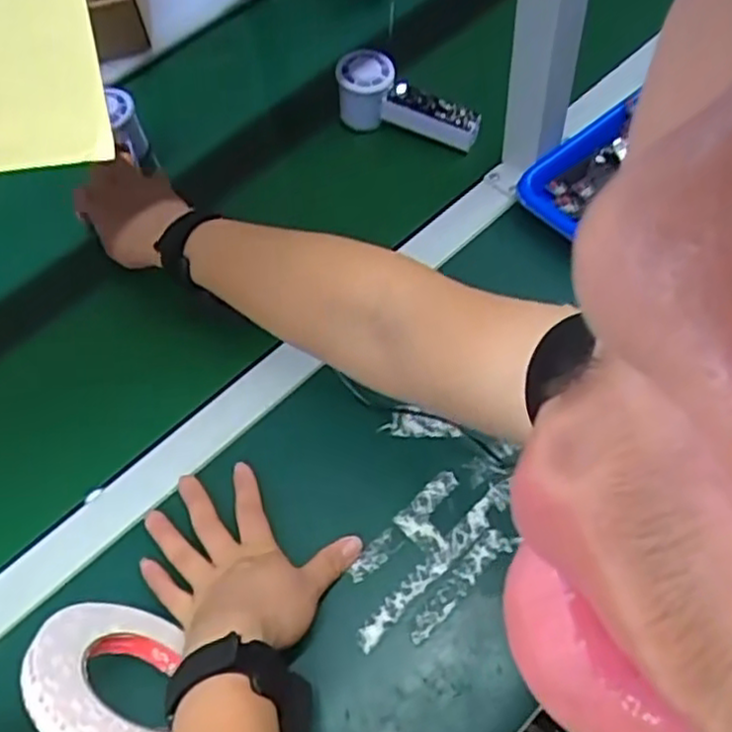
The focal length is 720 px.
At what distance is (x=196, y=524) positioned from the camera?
20.81 inches

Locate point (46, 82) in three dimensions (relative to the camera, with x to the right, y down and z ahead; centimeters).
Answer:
(-12.9, -11.5, 29.2)

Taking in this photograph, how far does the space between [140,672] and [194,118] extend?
0.729m

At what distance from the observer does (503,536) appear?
0.525 meters

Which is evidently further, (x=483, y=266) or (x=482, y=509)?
(x=483, y=266)

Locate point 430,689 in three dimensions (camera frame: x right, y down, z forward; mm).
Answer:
(43, 215, 478)

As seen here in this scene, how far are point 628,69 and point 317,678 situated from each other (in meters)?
0.646

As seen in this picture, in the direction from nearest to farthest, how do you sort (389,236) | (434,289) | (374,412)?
(434,289)
(374,412)
(389,236)

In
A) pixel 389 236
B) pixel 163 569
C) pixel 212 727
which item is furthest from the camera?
pixel 389 236

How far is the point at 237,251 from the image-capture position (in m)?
0.529

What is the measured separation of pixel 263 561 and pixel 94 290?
1.026ft

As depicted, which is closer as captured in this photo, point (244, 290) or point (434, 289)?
point (434, 289)

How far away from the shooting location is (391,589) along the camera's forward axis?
1.683 feet

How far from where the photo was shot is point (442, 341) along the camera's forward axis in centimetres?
41.8

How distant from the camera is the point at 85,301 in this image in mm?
653

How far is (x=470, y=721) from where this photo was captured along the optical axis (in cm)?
46.9

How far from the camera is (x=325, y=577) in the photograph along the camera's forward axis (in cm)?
50.4

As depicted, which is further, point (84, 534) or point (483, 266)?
point (483, 266)

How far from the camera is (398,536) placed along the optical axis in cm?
53.0

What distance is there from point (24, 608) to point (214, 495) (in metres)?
0.156

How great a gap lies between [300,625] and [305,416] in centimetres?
17.7

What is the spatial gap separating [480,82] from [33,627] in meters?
0.613

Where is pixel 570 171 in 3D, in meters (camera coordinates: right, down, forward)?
(0.188, -0.179, 0.663)
